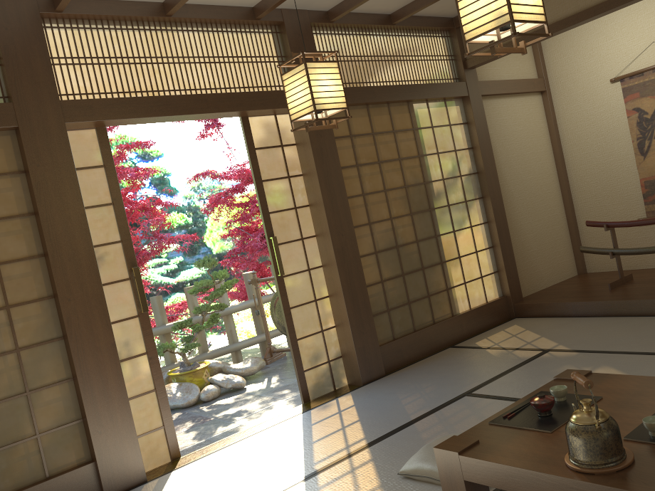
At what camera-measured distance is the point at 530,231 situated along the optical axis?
6.63 meters

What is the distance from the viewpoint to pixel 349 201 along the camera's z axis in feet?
17.0

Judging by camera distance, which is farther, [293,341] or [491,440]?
[293,341]

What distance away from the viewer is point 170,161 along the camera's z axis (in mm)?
10882

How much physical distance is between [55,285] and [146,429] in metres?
1.13

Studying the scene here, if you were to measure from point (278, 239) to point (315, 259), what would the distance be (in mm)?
381

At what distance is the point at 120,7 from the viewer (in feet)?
13.4

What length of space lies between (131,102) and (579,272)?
522 centimetres

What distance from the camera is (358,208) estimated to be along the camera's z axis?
5.24m

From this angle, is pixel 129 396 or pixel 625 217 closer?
pixel 129 396

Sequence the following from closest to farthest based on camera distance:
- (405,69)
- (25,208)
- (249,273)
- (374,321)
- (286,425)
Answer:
(25,208), (286,425), (374,321), (405,69), (249,273)

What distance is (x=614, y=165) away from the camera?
21.7ft

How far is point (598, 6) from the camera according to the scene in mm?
5034

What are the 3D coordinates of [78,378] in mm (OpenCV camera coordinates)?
(-1445, 776, 3691)

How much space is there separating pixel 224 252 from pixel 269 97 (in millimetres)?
6749

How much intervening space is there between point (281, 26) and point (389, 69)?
1.18 meters

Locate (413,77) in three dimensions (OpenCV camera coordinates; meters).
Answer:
(0.79, -1.54, 5.80)

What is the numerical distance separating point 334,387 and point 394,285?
3.32 ft

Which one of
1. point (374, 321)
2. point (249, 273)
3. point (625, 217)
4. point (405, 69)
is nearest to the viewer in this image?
point (374, 321)

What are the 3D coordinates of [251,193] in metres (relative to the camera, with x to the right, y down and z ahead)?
(-1.37, -0.94, 11.41)

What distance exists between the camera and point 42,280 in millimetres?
3712

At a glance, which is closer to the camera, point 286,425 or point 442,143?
point 286,425

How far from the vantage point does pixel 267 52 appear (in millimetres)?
4843
